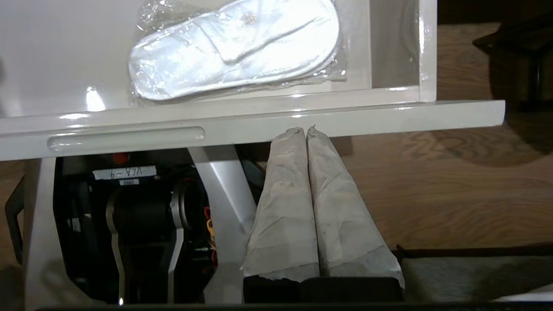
<question>Which is nearer to the camera, would you say: the spot at pixel (464, 105) or the spot at pixel (237, 199)?</question>
<answer>spot at pixel (464, 105)</answer>
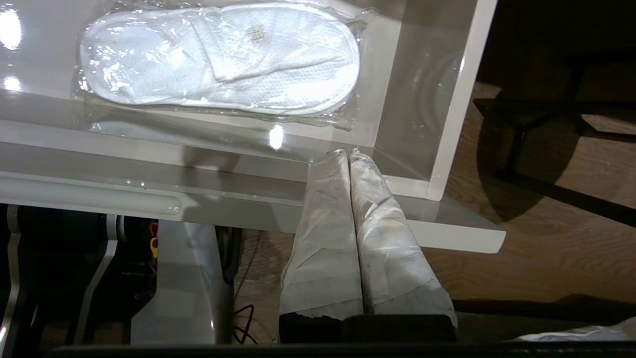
<question>Which is nearer to the camera, would you say: the spot at pixel (131, 195) or the spot at pixel (515, 198)?</question>
<answer>spot at pixel (131, 195)</answer>
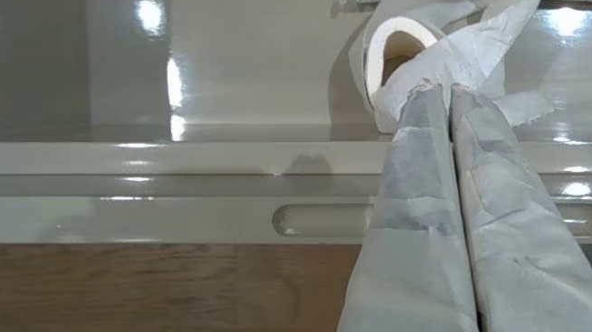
<question>Which is nearer to the camera, would you say: the spot at pixel (275, 166) or the spot at pixel (261, 293)?</question>
<answer>spot at pixel (275, 166)</answer>
